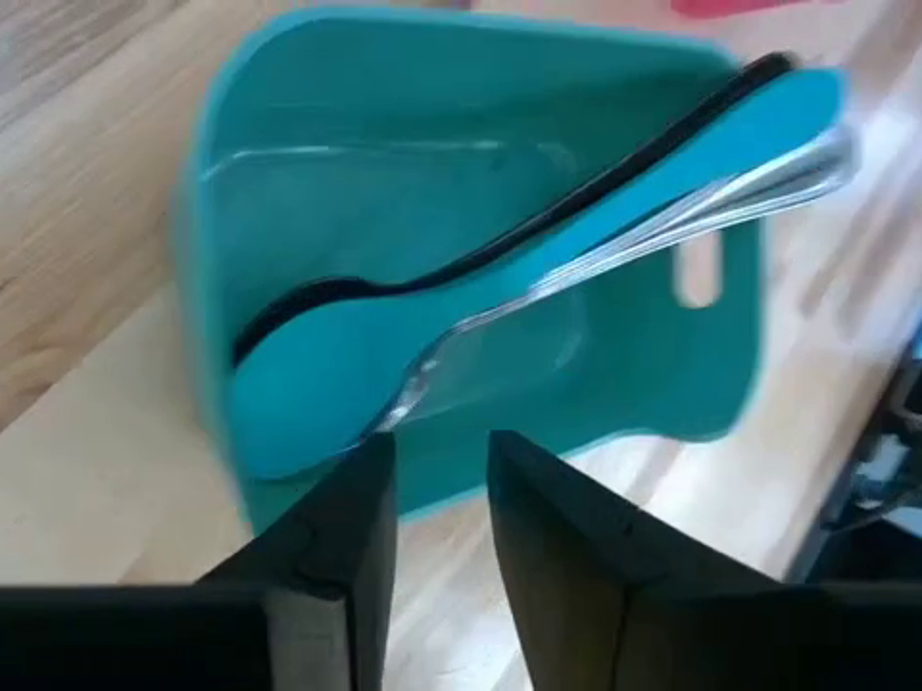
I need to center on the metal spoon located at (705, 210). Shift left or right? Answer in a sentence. In this image, the metal spoon located at (705, 210) sits on the gripper's right.
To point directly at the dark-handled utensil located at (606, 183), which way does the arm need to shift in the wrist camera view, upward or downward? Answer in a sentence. In my own camera frame, to point at the dark-handled utensil located at (606, 183) I have to go up.
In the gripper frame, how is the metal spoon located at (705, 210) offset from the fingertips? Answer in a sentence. Using the gripper's own axes, the move from the fingertips to the metal spoon located at (705, 210) is 71 millimeters right, 35 millimeters up and 68 millimeters forward.
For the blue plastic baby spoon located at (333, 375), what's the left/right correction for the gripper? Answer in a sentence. The off-center distance of the blue plastic baby spoon located at (333, 375) from the gripper centerline is 25 millimeters left.
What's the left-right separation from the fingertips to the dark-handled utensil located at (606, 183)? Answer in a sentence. To line the gripper up with the dark-handled utensil located at (606, 183), it needs to move 44 millimeters right.
